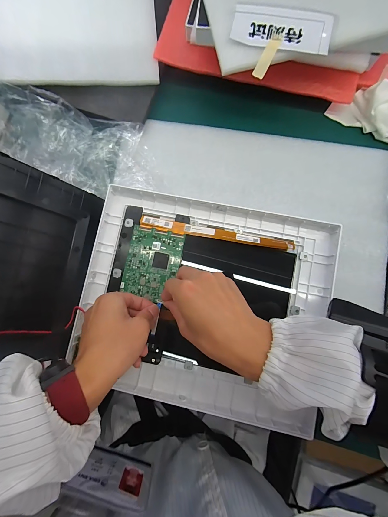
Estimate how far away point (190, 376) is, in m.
0.267
